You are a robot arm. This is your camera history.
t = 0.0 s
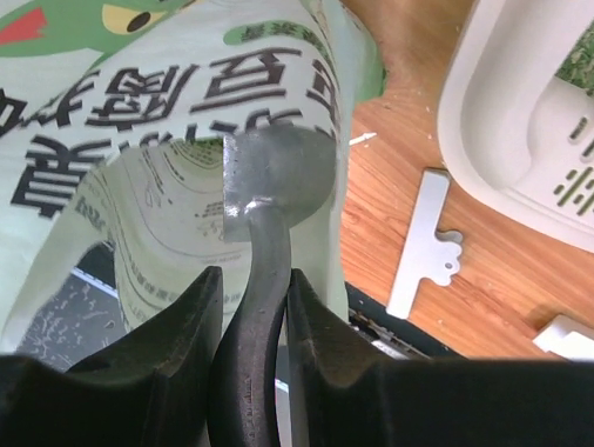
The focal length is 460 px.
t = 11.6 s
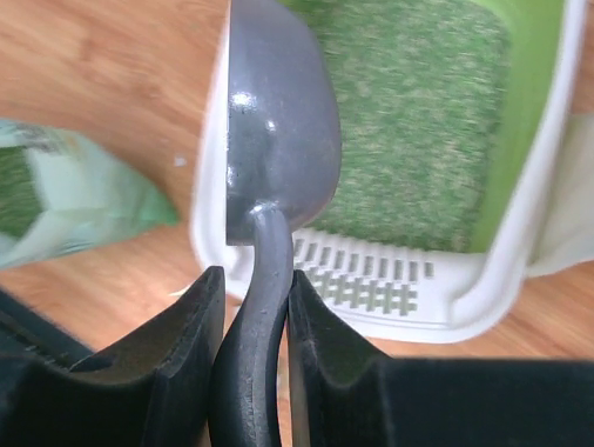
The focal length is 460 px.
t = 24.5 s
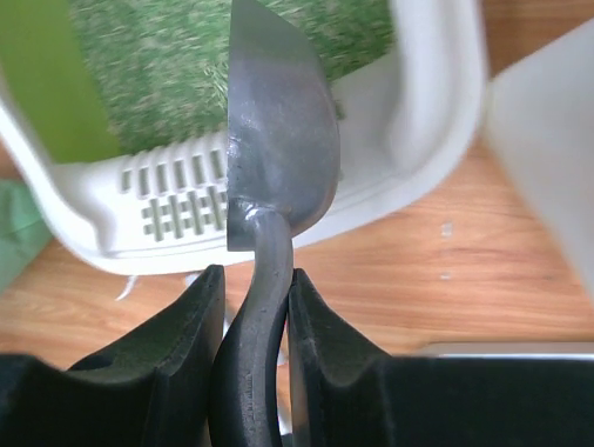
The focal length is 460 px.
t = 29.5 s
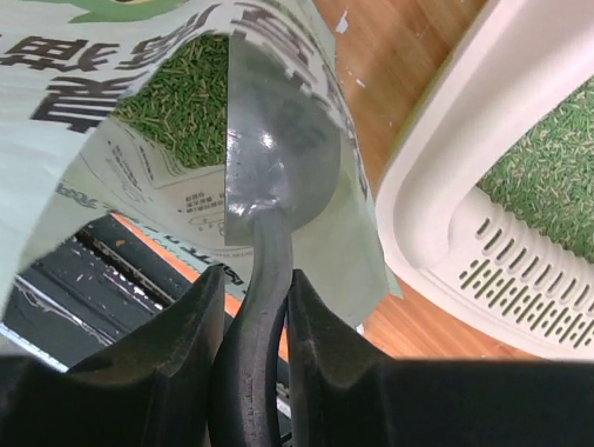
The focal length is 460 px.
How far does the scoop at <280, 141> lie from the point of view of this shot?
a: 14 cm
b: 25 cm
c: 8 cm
a
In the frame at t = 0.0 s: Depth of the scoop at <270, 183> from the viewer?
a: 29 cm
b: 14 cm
b
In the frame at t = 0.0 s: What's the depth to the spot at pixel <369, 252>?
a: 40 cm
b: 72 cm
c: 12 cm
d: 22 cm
a
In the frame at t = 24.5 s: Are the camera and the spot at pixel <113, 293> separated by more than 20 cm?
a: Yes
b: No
a
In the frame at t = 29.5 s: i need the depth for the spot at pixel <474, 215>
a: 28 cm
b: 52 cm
a
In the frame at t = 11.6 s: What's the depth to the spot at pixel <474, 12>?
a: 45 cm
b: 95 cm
a
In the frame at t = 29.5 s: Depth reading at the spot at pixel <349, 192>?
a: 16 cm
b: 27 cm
a
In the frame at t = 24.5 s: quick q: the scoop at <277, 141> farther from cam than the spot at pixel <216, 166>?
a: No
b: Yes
a
